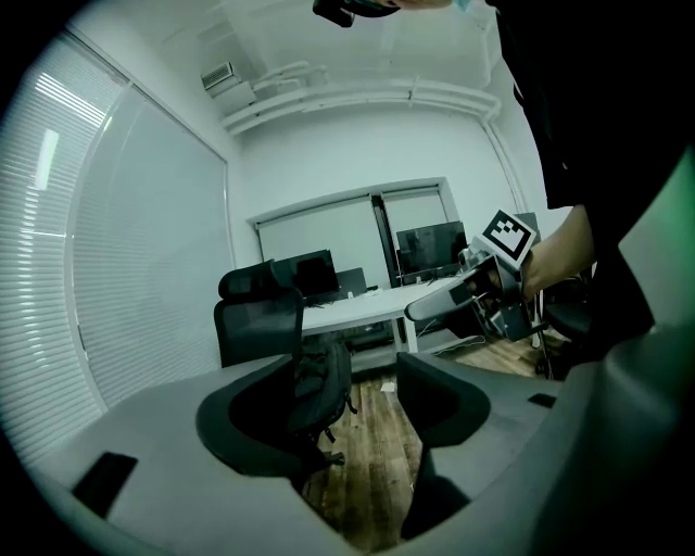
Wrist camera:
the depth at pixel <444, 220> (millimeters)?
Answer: It's roughly 1851 millimeters from the lens.
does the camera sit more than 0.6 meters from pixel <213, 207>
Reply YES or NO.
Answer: YES
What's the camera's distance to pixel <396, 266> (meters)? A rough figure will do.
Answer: 1.85 meters.
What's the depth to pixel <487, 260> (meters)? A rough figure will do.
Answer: It's 0.16 meters away.
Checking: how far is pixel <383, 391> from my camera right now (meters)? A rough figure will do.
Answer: It's roughly 1.24 meters from the lens.
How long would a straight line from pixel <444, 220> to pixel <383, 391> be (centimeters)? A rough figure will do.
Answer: Approximately 203 centimeters.
